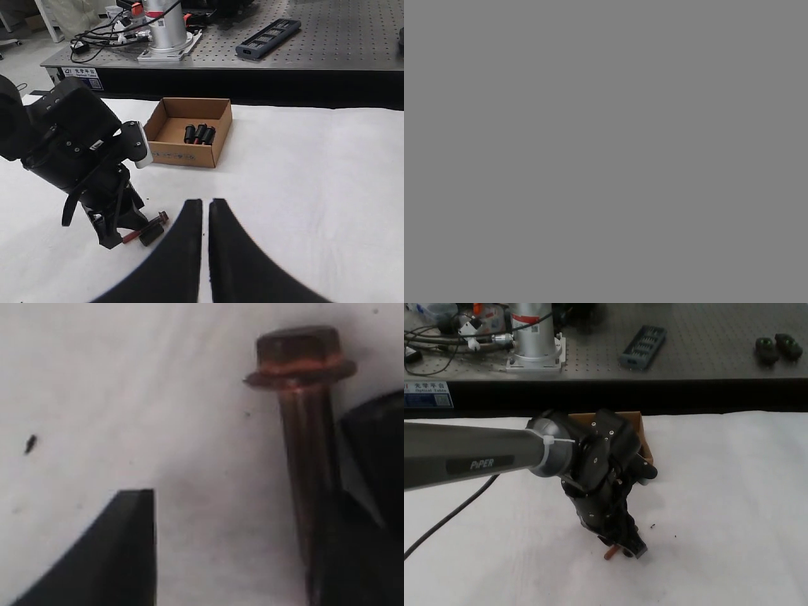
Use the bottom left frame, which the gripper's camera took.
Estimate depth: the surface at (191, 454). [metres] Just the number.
0.136

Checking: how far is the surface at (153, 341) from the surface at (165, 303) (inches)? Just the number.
0.3

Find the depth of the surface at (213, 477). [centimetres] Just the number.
13.6

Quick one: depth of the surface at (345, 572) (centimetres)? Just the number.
9.6

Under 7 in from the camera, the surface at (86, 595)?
yes

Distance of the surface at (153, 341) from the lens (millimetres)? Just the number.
133

